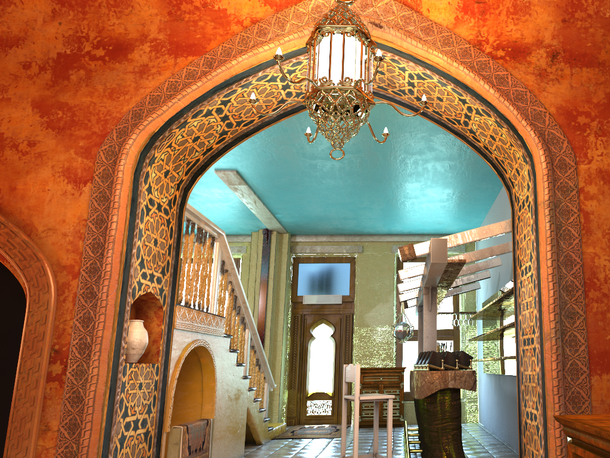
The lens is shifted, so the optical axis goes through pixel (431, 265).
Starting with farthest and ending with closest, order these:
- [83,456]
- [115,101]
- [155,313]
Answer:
[155,313] > [115,101] > [83,456]

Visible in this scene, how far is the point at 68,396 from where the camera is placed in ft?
13.1

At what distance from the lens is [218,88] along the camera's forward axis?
4.70 m

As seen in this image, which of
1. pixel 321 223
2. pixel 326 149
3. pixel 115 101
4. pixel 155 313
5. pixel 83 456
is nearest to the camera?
pixel 83 456

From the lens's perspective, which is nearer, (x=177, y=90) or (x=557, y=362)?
(x=557, y=362)

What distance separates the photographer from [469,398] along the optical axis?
11.7 meters

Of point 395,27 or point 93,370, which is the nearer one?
point 93,370

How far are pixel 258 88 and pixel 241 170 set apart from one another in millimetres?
3437

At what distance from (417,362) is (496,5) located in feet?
12.6

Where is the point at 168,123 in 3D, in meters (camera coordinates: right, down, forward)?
(-2.38, -1.29, 4.61)

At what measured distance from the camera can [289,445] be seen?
8622 mm

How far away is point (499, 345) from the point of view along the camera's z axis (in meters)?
9.02

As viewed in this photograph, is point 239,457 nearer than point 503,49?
No

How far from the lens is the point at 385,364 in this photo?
11.8 metres

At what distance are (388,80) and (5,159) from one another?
11.6 ft

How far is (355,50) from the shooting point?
3.51 meters

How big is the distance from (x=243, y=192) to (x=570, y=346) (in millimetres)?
6919

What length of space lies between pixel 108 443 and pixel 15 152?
8.64ft

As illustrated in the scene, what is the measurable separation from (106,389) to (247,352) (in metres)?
4.05

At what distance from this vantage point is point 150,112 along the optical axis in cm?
449

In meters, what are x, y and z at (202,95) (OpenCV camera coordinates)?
(-2.09, -1.55, 4.65)

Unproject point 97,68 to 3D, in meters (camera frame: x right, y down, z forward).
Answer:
(-2.99, -1.77, 4.56)

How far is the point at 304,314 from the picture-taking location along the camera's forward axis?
39.9ft
